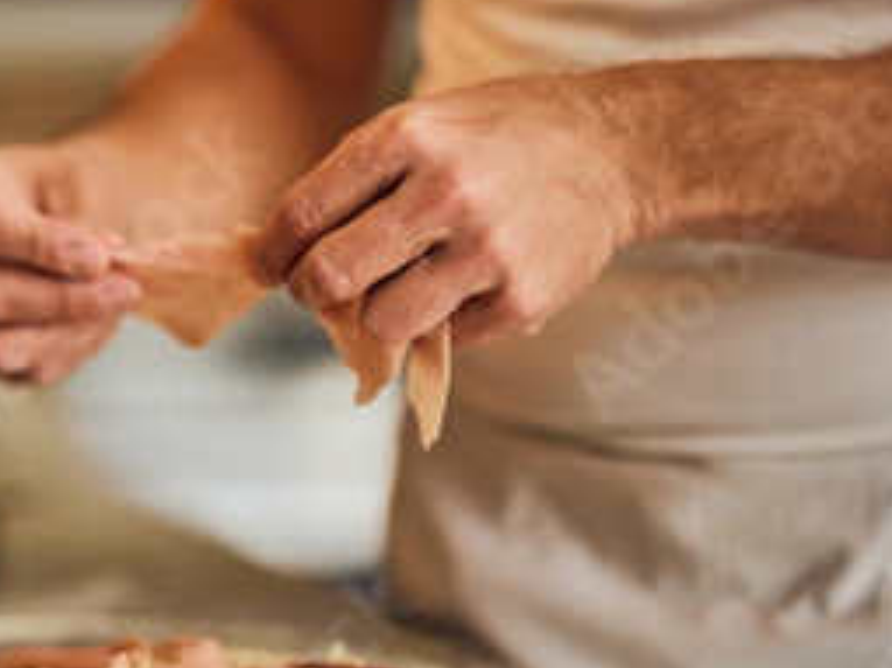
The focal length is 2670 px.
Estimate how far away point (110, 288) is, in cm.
104.8
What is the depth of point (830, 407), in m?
1.05
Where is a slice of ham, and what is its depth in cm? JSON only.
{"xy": [232, 292], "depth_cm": 103.2}
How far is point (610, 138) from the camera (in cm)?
94.1
